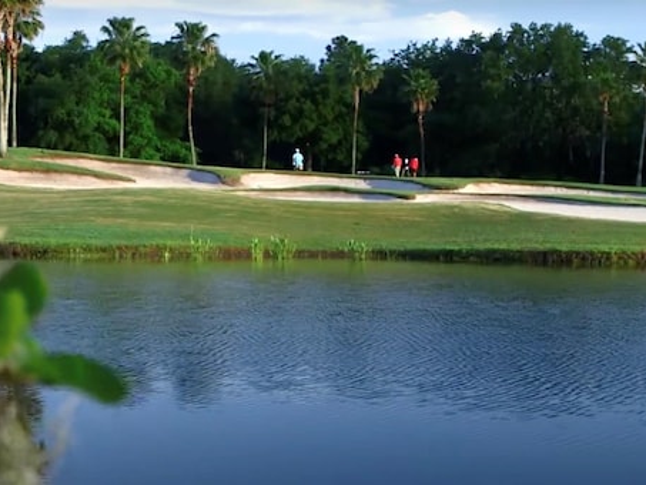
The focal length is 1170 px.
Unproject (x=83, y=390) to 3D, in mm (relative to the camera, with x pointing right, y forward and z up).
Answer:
(-405, 1954, -249)

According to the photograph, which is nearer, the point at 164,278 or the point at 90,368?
the point at 90,368

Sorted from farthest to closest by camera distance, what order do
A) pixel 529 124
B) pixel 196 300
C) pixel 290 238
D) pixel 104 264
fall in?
pixel 529 124 → pixel 290 238 → pixel 104 264 → pixel 196 300

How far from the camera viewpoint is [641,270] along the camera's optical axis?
25.4 metres

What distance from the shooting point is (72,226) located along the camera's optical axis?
27.8 metres

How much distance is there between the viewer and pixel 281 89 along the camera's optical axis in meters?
75.4

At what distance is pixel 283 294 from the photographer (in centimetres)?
1924

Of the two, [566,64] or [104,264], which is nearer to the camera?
[104,264]

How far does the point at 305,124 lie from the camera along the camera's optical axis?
75.4m

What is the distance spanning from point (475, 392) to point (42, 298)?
34.1ft

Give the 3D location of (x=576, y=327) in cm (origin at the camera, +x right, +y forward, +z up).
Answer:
(361, 1677, -121)

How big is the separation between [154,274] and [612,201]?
1952 cm

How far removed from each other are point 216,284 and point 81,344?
22.1 ft

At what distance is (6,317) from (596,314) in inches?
666

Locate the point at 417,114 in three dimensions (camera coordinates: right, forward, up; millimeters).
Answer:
(6212, 77417, 8438)

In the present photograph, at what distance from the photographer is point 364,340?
49.1ft

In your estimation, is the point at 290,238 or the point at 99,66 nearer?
the point at 290,238

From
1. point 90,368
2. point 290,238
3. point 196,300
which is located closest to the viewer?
point 90,368

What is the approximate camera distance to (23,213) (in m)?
30.4

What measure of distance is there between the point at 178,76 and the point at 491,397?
69537 mm

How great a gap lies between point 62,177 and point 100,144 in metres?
36.0

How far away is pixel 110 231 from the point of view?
27257mm

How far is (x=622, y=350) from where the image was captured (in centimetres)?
1486
